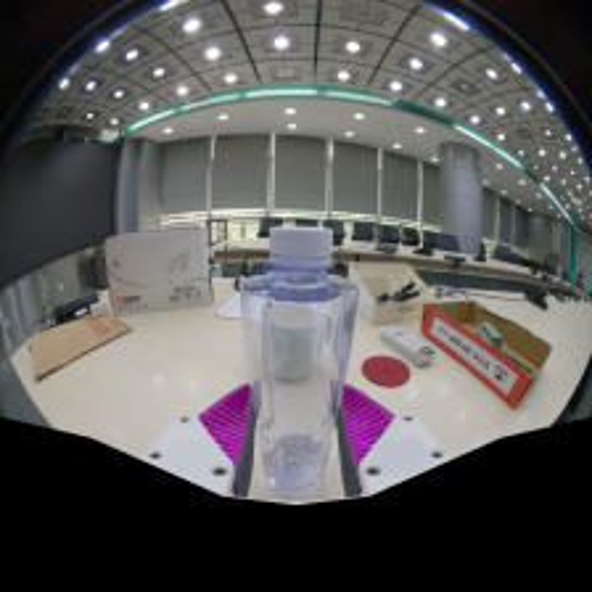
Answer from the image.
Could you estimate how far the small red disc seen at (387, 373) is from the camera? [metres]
Relative to the camera, the small red disc seen at (387, 373) sits at a depth of 0.36 m.
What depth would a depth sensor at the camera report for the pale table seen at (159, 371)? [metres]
The estimated depth of the pale table seen at (159, 371) from the camera is 0.33 m.
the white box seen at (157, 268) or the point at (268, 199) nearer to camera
The nearer to the camera, of the white box seen at (157, 268) and the point at (268, 199), is the white box seen at (157, 268).
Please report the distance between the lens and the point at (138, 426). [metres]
The z-distance from the camera to the point at (138, 426) is 0.21 m.
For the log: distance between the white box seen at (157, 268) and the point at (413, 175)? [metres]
The straight-line distance between the white box seen at (157, 268) and the point at (413, 175) is 6.47 m.
